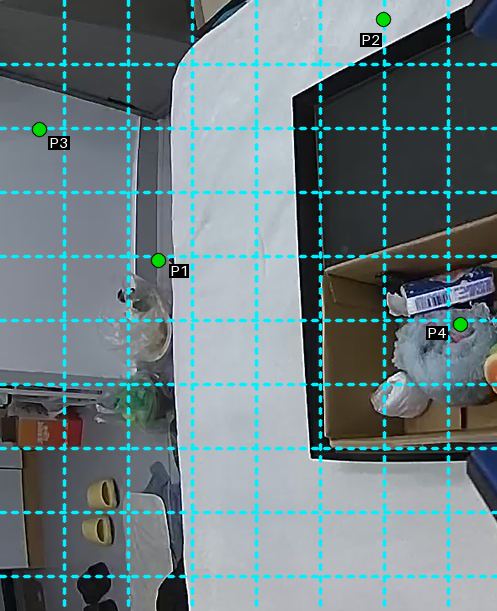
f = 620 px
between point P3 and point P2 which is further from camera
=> I'd go with point P3.
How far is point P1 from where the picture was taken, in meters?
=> I'd say 2.00 metres.
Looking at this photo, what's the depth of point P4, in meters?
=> Depth: 0.47 metres.
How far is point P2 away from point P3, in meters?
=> I get 1.48 metres.
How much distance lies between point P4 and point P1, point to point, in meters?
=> It comes to 1.60 metres.
